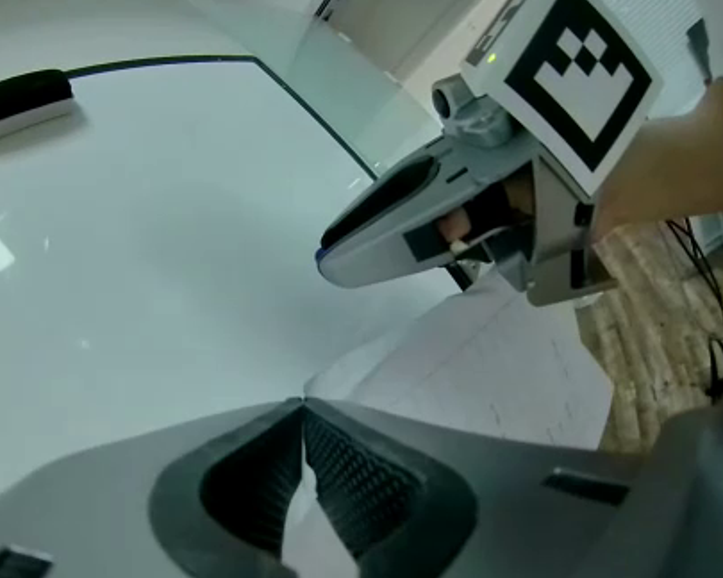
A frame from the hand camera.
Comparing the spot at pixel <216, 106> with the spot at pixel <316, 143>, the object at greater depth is the spot at pixel <316, 143>.
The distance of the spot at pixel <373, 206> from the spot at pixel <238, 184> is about 0.166 m.
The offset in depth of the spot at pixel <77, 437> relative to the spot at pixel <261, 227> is -0.158 m.
